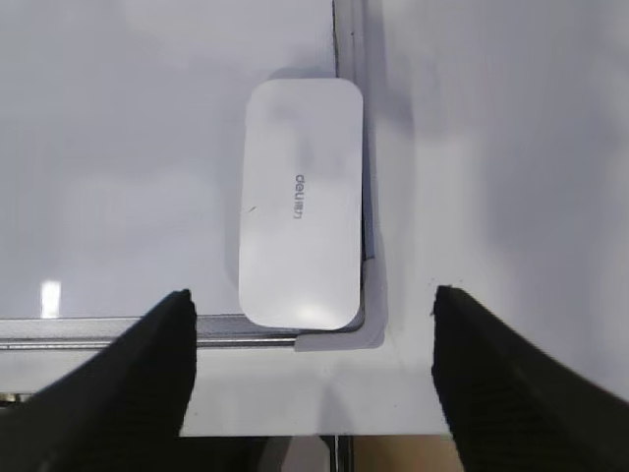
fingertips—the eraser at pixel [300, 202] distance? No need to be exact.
The eraser at pixel [300, 202] is 5in away.

